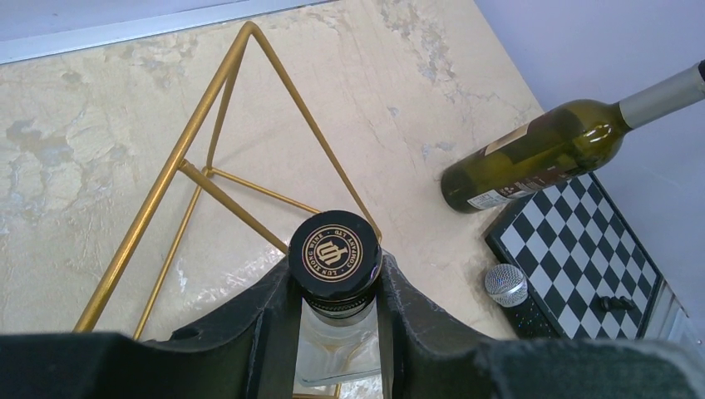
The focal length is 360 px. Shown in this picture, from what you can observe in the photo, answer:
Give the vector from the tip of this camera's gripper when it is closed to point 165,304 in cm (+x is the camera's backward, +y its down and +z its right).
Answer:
(-15.8, 6.4, -15.8)

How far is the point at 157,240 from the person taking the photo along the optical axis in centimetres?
31.7

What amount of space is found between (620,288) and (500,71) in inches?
16.82

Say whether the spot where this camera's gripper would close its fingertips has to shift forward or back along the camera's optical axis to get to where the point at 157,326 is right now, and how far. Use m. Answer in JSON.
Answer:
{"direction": "forward", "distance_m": 0.151}

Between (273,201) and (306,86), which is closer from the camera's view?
(273,201)

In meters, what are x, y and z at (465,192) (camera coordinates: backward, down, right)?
(-0.454, -0.013, 0.137)

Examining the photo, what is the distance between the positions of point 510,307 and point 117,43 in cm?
53.3

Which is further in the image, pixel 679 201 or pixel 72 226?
pixel 679 201

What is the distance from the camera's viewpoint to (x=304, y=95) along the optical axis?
17.17 inches

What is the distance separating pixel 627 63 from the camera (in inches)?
22.47

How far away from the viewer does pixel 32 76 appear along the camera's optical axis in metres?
0.310

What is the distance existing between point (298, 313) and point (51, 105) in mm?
329

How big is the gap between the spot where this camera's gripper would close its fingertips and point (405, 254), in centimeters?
29.7

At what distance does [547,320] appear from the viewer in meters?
0.487

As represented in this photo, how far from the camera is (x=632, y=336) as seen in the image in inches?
22.30

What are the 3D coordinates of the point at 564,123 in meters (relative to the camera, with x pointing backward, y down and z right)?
(-0.340, -0.076, 0.198)

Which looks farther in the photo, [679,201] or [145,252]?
[679,201]

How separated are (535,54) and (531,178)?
1.307 ft

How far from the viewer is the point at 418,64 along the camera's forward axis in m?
0.550

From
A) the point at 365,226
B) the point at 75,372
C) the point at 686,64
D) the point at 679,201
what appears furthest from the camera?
the point at 679,201

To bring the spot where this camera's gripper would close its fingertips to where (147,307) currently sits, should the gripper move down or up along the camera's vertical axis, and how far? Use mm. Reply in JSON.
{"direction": "down", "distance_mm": 64}

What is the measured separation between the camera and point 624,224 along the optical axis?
65.6 cm

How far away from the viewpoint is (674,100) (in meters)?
0.284

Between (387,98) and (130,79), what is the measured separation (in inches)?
12.03

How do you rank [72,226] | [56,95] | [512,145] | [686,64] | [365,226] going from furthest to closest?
1. [686,64]
2. [512,145]
3. [56,95]
4. [72,226]
5. [365,226]

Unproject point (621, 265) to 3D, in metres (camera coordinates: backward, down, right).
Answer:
(-0.610, 0.109, 0.455)

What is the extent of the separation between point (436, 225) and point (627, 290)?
390 millimetres
